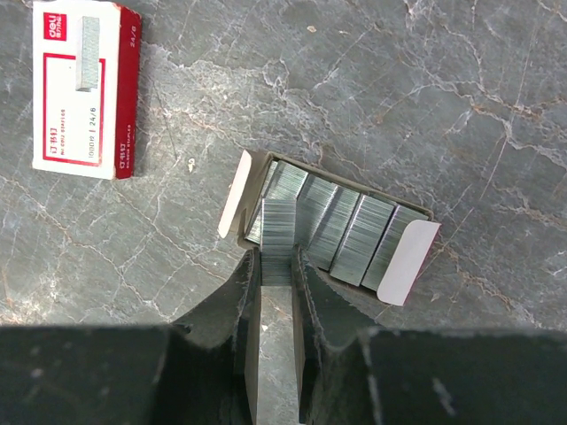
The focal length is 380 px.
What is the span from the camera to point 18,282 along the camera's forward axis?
188mm

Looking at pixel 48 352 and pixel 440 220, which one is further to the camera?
pixel 440 220

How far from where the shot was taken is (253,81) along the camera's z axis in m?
0.157

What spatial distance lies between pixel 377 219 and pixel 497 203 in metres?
0.050

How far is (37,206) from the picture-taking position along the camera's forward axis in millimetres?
180

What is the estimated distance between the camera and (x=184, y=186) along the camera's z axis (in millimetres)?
169

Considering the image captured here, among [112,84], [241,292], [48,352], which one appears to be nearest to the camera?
[48,352]

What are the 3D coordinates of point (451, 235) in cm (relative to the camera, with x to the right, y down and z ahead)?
(6.9, 0.9, 15.7)

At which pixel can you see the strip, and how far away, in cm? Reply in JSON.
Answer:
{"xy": [277, 233], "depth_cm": 14.1}

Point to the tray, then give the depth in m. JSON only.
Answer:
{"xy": [407, 256], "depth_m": 0.146}

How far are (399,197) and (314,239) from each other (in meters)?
0.037

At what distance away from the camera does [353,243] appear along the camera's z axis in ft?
0.494

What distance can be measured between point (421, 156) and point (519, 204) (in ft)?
0.142

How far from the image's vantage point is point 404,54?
0.148m

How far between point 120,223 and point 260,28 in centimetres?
10.5

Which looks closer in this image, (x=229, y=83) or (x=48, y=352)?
(x=48, y=352)

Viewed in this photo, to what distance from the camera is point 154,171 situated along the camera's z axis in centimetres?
16.9

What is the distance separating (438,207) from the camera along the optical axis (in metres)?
0.156

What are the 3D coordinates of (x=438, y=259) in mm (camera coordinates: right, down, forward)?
(65, 20, 160)
